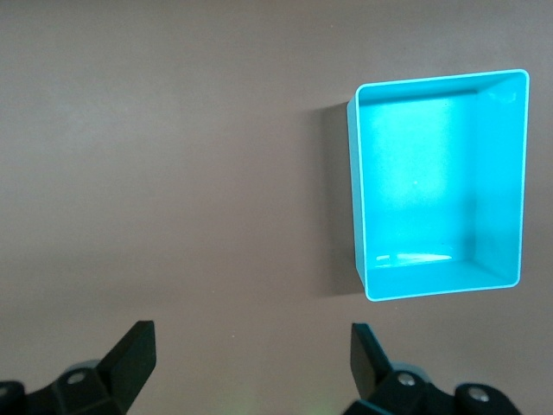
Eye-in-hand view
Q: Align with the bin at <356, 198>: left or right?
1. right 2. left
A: 1
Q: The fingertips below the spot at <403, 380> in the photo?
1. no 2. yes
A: 1
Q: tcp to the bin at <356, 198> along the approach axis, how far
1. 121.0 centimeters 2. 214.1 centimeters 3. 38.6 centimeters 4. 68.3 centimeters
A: 3
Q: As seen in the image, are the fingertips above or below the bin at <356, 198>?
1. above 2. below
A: 2
